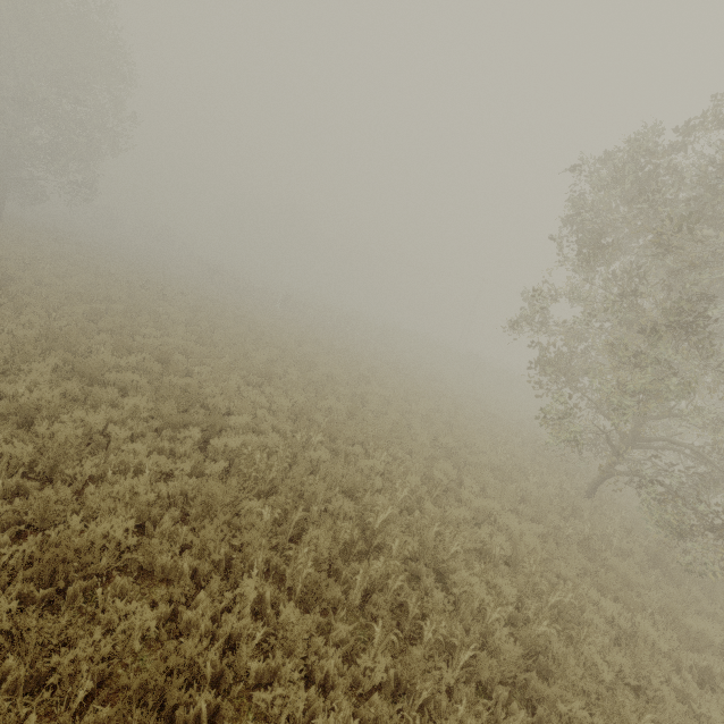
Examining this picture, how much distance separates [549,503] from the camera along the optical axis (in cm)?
1084

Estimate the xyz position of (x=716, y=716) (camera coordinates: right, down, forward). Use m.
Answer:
(5.19, 5.19, 5.31)

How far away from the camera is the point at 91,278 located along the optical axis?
1883cm

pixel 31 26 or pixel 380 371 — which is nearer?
pixel 380 371

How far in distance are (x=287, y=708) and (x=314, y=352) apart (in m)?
17.5

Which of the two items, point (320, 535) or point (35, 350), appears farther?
point (35, 350)

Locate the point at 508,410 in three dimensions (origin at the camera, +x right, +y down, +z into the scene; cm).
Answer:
(947, 311, 2342)

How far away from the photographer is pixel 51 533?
4683 mm

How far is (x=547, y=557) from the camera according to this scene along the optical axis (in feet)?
27.2

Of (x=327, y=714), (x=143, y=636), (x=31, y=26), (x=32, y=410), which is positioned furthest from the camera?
(x=31, y=26)

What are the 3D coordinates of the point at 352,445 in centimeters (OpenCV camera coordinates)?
(-30, 256, 1112)

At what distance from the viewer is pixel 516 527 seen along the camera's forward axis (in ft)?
28.3

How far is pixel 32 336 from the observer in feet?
33.0

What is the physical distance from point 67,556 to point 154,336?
11082mm

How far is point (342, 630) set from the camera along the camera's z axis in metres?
4.78

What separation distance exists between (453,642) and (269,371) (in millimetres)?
10031

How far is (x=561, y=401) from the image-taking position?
10.1m

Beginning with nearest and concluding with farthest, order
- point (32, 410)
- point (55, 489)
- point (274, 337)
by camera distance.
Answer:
point (55, 489) < point (32, 410) < point (274, 337)

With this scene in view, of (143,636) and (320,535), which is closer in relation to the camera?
(143,636)

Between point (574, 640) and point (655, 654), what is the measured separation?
197cm

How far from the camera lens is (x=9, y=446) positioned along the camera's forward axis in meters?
5.56
